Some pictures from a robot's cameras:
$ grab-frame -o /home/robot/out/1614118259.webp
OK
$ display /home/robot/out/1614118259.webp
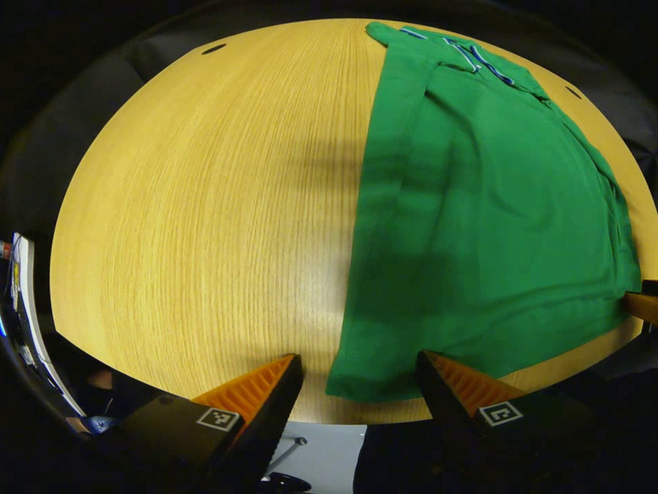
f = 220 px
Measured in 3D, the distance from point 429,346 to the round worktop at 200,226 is 186 mm.
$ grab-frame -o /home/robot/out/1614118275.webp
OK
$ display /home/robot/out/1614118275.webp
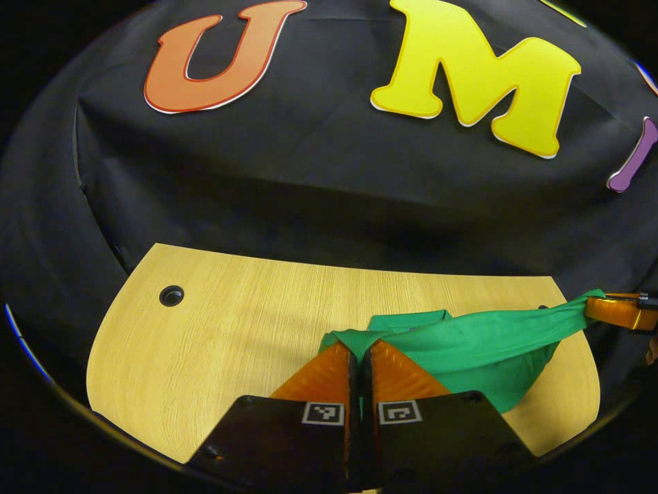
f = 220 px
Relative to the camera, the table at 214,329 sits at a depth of 299 mm.
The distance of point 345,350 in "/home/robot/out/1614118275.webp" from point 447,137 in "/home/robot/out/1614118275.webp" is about 417 mm.
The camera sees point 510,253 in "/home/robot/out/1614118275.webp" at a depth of 420 mm.
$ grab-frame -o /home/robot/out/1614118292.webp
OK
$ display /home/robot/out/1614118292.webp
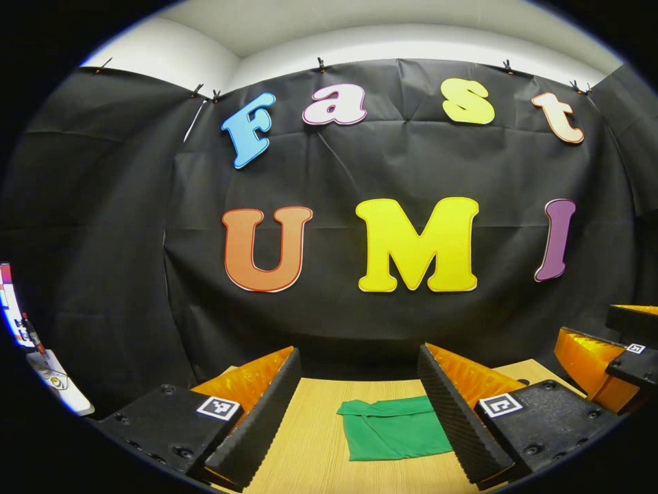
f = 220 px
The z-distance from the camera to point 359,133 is 445 mm.
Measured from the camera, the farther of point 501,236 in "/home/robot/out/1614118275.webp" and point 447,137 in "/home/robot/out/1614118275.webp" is point 501,236 in "/home/robot/out/1614118275.webp".
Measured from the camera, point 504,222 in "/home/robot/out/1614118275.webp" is 377 mm away.
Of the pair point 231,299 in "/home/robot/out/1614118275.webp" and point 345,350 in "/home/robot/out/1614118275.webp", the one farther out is point 231,299 in "/home/robot/out/1614118275.webp".
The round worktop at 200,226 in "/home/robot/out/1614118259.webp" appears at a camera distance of 145 mm.
